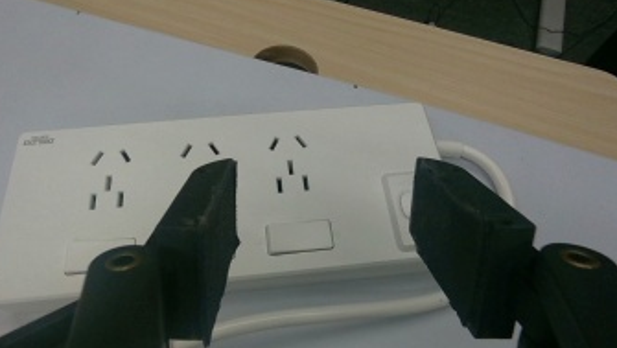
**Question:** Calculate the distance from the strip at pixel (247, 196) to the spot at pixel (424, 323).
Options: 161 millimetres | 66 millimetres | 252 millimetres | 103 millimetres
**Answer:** 103 millimetres

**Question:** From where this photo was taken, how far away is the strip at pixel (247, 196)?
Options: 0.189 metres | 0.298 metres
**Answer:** 0.189 metres

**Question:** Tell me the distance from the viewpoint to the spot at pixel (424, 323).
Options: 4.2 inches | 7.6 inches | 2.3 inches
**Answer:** 7.6 inches

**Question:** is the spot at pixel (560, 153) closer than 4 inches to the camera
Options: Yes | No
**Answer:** No

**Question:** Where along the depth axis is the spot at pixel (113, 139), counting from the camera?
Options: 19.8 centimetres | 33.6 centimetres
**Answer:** 19.8 centimetres

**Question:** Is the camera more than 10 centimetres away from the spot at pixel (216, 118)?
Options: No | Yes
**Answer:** Yes

